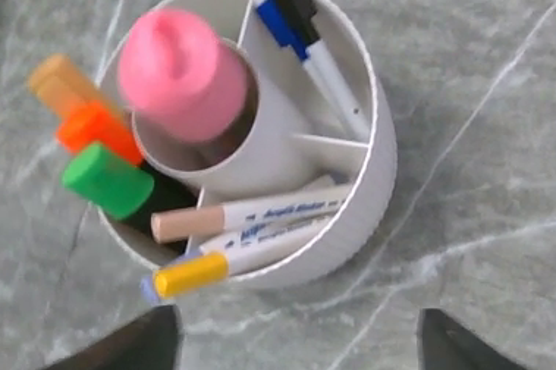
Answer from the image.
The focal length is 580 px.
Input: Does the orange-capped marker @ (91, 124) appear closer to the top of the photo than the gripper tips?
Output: yes
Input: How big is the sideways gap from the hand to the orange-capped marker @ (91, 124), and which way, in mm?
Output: 96 left
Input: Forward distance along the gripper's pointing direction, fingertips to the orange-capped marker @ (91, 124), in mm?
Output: 125
